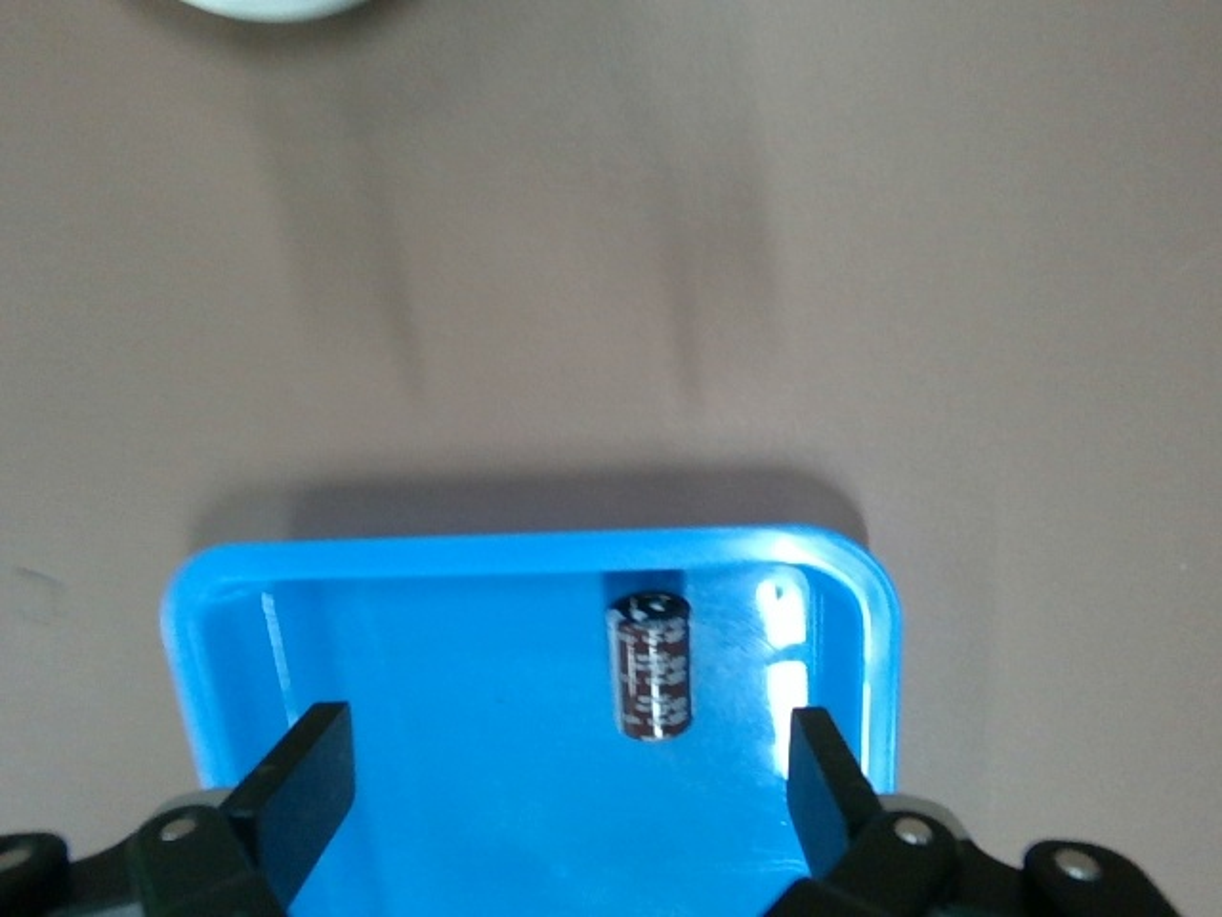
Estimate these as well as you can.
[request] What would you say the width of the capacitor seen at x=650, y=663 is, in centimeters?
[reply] My estimate is 2.8 centimeters.
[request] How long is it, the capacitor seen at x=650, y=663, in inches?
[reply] Roughly 2.1 inches at its longest.
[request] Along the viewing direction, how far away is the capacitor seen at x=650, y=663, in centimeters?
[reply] I'd say 25.5 centimeters.
